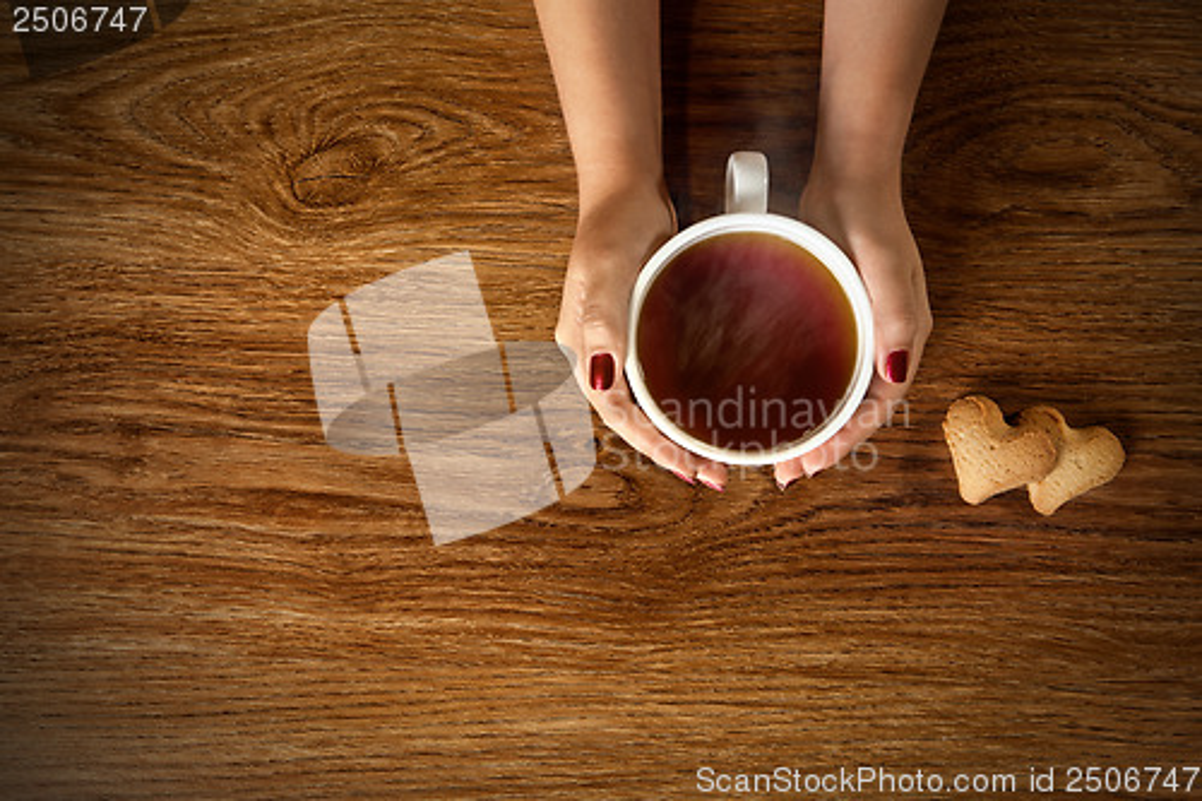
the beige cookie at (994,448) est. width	5.8 centimeters
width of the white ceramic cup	10.8 centimeters
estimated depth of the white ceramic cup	50.9 centimeters
